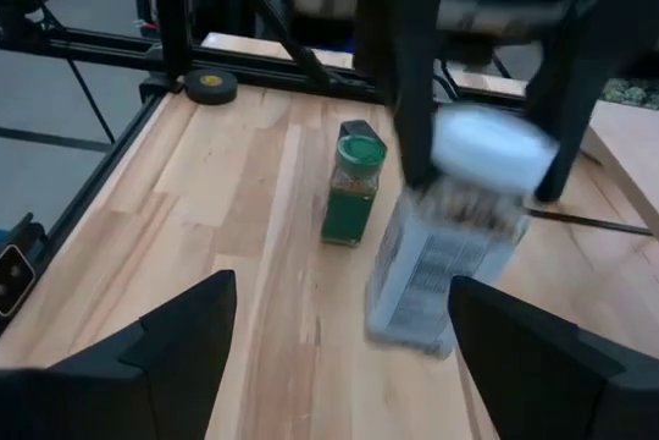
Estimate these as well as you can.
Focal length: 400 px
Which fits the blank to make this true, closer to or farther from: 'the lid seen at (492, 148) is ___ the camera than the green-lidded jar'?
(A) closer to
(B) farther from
A

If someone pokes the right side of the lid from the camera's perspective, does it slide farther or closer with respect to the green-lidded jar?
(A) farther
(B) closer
B

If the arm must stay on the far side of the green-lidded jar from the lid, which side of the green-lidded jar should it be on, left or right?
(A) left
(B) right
A

